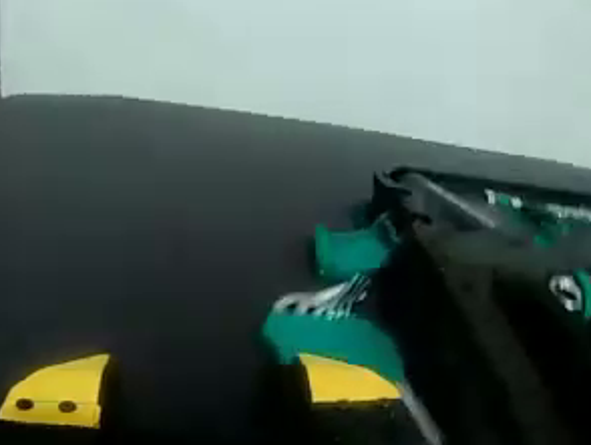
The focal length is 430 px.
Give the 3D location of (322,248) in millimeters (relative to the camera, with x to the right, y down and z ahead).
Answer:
(14, 14, 221)

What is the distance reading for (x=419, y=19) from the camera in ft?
1.60

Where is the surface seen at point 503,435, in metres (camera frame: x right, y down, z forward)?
(0.060, 0.059, 0.097)

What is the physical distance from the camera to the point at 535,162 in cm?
51.8

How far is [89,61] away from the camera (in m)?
0.49

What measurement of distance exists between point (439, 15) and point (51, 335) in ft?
1.78

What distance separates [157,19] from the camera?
0.47 meters

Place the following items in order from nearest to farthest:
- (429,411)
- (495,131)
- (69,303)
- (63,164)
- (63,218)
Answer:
(429,411) < (69,303) < (63,218) < (63,164) < (495,131)

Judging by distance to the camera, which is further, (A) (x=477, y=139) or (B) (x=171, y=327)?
(A) (x=477, y=139)

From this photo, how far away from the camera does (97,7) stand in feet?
1.50

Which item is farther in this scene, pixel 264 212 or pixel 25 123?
pixel 25 123

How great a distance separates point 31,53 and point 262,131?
35.7 cm

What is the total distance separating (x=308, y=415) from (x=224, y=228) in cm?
16.6

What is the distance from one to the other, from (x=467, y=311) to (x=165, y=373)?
0.11 m

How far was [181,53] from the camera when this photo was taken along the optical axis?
495 millimetres

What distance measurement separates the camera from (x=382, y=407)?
8.7cm

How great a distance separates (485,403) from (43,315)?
0.16 meters

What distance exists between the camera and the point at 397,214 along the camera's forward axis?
22.4 centimetres

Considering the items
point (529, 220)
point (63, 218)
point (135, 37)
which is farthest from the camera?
point (135, 37)

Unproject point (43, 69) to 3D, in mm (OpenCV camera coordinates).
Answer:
(-345, -210, 488)

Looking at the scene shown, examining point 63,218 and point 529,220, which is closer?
point 63,218

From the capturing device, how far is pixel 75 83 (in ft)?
1.64

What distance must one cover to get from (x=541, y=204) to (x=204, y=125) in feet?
1.09
